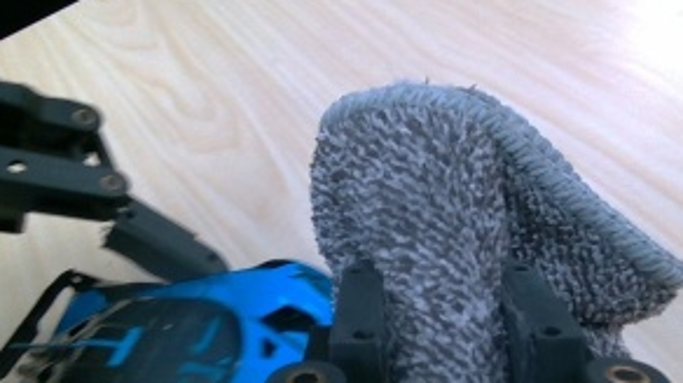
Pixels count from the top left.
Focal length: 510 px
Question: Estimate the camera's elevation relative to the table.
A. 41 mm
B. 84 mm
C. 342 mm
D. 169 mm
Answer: D

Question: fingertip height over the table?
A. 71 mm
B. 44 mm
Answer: A

